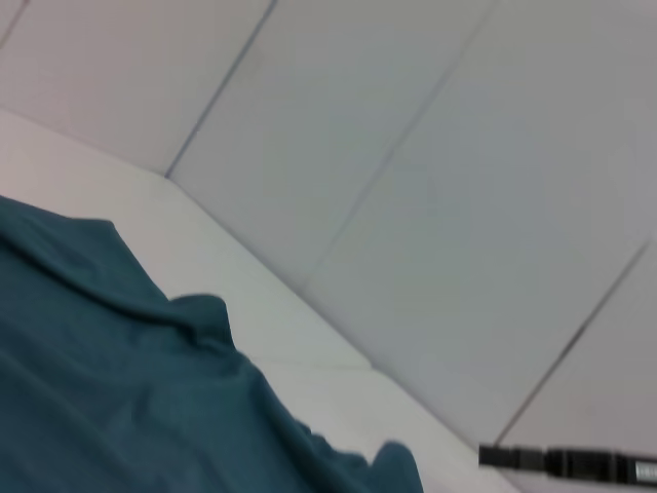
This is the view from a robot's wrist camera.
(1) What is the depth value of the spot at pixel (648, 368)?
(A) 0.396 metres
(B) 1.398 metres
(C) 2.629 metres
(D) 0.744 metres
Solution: D
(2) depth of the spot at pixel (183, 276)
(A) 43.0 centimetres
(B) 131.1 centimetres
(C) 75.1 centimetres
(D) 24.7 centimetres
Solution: C
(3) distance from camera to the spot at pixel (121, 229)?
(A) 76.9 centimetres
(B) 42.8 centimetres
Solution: A
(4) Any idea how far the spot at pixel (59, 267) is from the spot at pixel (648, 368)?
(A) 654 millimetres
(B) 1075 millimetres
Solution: A
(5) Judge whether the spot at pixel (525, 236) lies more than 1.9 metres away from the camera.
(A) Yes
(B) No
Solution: B
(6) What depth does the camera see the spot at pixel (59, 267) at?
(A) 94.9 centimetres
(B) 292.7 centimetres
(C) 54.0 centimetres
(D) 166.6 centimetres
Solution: C
